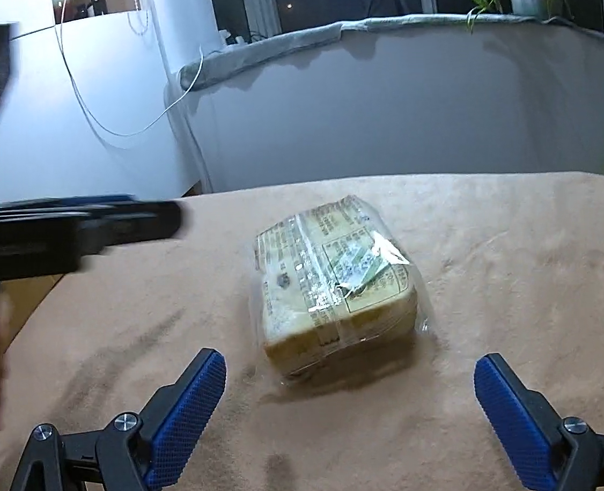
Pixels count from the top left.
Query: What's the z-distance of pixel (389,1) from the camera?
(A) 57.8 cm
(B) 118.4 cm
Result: (A) 57.8 cm
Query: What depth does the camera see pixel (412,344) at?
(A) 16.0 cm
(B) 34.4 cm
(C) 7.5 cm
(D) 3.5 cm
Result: (A) 16.0 cm
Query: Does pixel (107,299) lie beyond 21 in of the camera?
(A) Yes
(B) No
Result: (B) No
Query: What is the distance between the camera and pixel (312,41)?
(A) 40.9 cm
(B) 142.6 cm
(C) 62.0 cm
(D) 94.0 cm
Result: (C) 62.0 cm
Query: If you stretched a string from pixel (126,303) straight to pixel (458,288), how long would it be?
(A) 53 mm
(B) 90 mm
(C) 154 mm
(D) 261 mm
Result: (D) 261 mm
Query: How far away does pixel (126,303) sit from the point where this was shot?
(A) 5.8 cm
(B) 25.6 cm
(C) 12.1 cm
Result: (B) 25.6 cm
